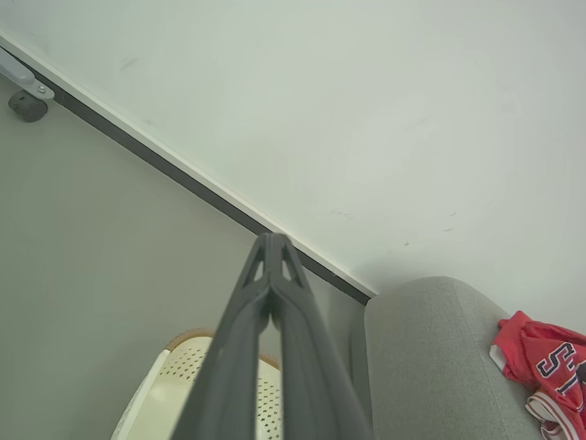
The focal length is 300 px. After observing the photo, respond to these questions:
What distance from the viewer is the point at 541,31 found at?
1.635 ft

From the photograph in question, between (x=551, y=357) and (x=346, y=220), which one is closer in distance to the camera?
(x=551, y=357)

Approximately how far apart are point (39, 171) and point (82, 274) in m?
0.225

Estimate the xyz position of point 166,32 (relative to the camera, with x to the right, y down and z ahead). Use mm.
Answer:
(-233, -349, 532)

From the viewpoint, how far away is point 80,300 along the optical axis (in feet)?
1.433

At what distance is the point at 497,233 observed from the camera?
0.740m

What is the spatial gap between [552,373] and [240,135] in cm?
69.1

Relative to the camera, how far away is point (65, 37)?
21.23 inches

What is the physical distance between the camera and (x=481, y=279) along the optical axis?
32.85 inches

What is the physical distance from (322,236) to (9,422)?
67.6 centimetres

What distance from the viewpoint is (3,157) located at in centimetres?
47.6

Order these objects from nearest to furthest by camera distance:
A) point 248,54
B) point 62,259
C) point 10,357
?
point 10,357 → point 62,259 → point 248,54

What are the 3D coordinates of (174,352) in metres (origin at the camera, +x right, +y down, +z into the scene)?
(-0.153, 0.172, 0.363)

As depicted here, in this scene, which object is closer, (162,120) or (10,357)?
(10,357)

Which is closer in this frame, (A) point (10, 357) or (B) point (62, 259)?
(A) point (10, 357)

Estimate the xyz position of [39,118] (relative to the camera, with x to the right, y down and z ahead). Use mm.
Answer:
(-521, -211, 557)

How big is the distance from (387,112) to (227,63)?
32.2 centimetres

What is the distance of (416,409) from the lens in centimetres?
50.7

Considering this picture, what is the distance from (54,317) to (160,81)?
0.475 metres

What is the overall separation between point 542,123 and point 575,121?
59mm

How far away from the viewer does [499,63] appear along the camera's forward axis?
533mm

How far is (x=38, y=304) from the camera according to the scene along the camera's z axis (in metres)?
0.394

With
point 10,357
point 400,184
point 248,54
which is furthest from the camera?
point 400,184
